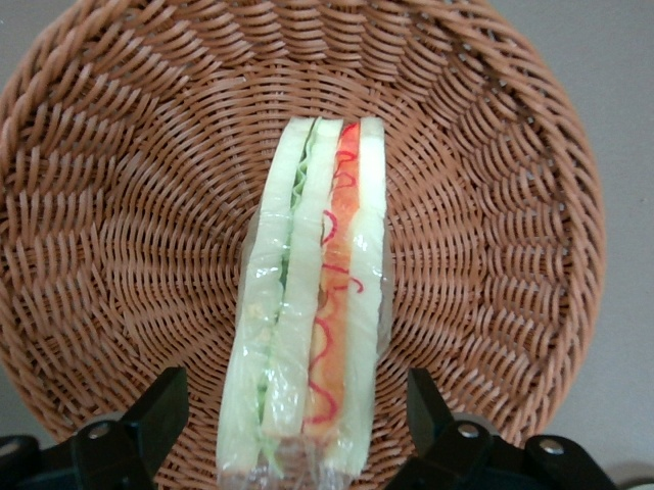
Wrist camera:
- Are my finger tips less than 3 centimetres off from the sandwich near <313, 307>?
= No.
